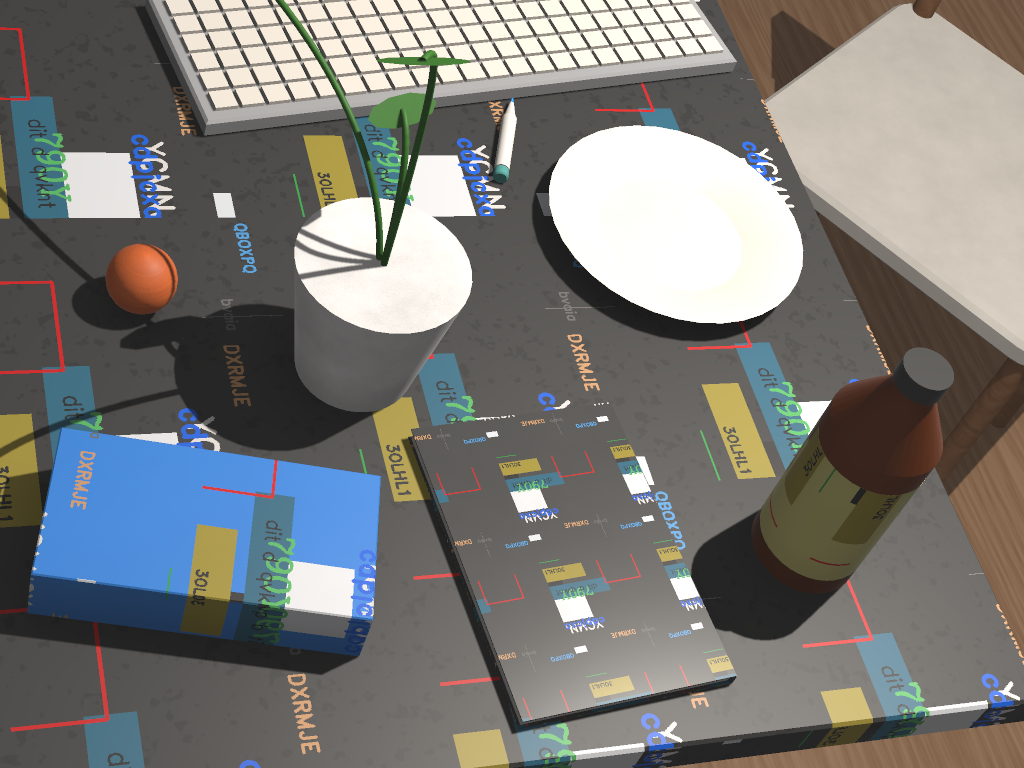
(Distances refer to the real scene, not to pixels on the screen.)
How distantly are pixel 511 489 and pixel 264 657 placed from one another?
188 millimetres

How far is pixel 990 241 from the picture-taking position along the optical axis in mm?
1929

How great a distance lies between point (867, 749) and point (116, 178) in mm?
1255

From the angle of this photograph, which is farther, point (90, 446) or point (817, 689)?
point (817, 689)

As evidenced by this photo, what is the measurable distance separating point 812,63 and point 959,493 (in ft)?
2.777

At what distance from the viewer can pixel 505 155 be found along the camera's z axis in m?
1.219

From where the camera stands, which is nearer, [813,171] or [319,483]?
[319,483]

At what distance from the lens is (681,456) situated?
3.621 feet

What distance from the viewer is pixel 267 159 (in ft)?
3.843

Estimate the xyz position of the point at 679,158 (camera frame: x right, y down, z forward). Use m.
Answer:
(0.122, -0.164, 1.265)

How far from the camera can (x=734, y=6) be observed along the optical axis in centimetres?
286.7

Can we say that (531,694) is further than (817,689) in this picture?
No

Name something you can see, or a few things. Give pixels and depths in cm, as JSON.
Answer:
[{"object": "book", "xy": [568, 563], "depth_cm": 101.8}, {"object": "keyboard", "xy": [501, 40], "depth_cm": 129.1}]

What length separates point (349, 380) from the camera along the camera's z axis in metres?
1.026

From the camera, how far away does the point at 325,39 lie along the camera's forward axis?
1240 millimetres

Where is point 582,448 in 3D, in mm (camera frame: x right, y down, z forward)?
(44, 40, 1075)

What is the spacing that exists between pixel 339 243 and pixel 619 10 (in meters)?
0.440

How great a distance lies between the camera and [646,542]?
1042 millimetres
